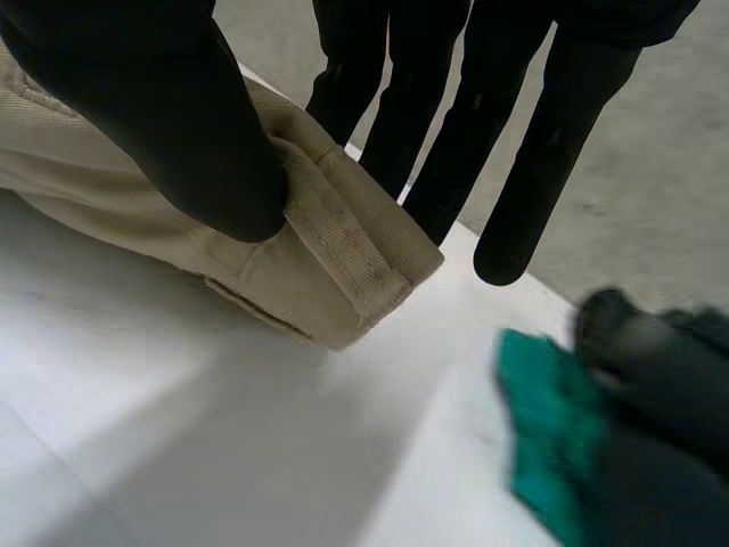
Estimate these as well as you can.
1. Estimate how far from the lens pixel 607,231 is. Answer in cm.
54
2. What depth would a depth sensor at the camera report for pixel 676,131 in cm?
49
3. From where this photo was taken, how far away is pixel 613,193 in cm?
53
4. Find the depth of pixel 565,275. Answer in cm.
57
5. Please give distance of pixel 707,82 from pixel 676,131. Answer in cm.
5
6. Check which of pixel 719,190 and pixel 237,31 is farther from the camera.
pixel 237,31
